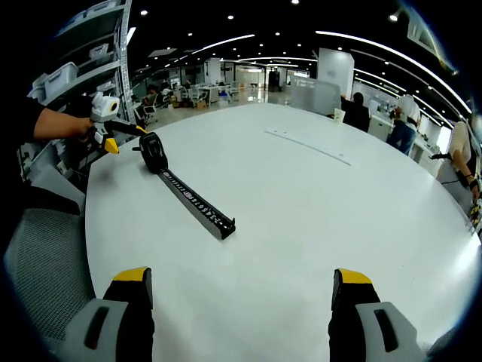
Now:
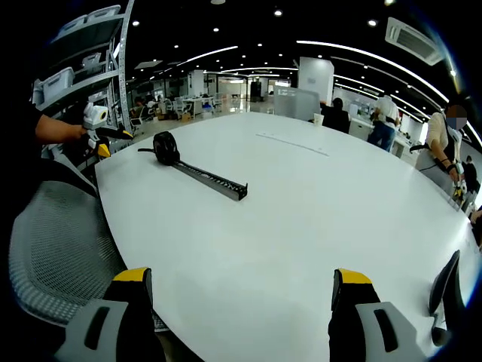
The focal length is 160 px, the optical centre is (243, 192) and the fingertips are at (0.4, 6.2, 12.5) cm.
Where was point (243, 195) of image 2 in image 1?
[228, 232]
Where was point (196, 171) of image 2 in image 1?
[180, 186]
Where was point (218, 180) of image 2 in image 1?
[201, 205]
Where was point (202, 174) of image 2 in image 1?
[186, 192]
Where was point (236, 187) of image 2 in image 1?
[220, 220]
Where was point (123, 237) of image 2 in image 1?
[101, 255]
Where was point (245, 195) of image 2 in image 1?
[232, 232]
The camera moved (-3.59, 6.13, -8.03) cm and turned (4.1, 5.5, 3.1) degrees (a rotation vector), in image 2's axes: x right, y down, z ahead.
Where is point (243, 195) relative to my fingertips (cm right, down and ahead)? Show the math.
Match in image 1: (228, 232)
Lens distortion: small
Without the rotation = (228, 232) rotated by (-4.1, -5.5, -3.1) degrees = (214, 246)
Shift in y = 246 − 195 = 51 px
Pixels from centre = 246 − 192 = 54 px
Depth = (focal length × move down − pixels from centre × move ahead) ÷ shift = (160 × 6.13 − 54 × (-8.03)) ÷ 51 = (980.8 − (-433.62)) ÷ 51 = 1414.42 ÷ 51 = 27.7 cm
Right of the camera = (x − centre x) × depth ÷ focal length = (243 − 243) × 27.7 ÷ 160 = 0.0 cm
Down from the camera = (y − centre y) × depth ÷ focal length = (195 − 192) × 27.7 ÷ 160 = 0.5 cm
Offset = (right, down, depth) − fingertips = (0.0, 0.5, 27.7) − (0.4, 6.2, 12.5) = (-0.4, -5.7, 15.2) cm
Between the fingers? no
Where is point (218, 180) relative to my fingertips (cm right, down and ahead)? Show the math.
Match in image 1: (201, 205)
Lens distortion: small
Without the rotation = (201, 205) rotated by (-4.1, -5.5, -3.1) degrees = (185, 220)
Shift in y = 220 − 180 = 40 px
Pixels from centre = 220 − 192 = 28 px
Depth = (focal length × move down − pixels from centre × move ahead) ÷ shift = (160 × 6.13 − 28 × (-8.03)) ÷ 40 = (980.8 − (-224.84)) ÷ 40 = 1205.64 ÷ 40 = 30.1 cm
Right of the camera = (x − centre x) × depth ÷ focal length = (218 − 243) × 30.1 ÷ 160 = -4.7 cm
Down from the camera = (y − centre y) × depth ÷ focal length = (180 − 192) × 30.1 ÷ 160 = -2.3 cm
Offset = (right, down, depth) − fingertips = (-4.7, -2.3, 30.1) − (0.4, 6.2, 12.5) = (-5.1, -8.5, 17.6) cm
Between the fingers? no
